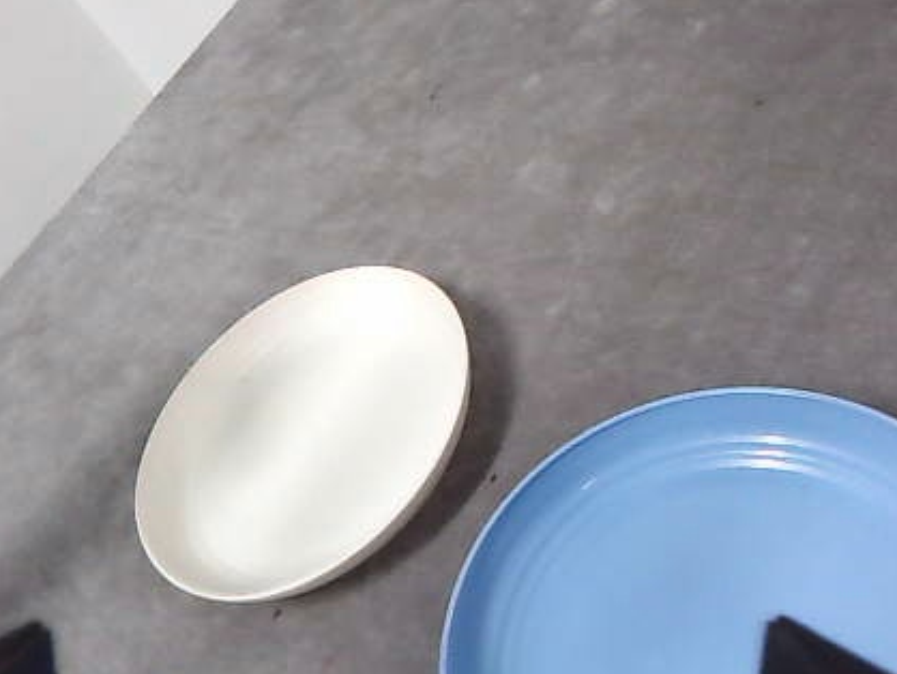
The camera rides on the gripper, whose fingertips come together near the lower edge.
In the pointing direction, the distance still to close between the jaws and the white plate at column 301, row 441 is 37 centimetres.
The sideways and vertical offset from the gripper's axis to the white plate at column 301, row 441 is 6 centimetres to the left and 13 centimetres down.
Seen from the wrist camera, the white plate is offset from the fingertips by 6 centimetres to the left.
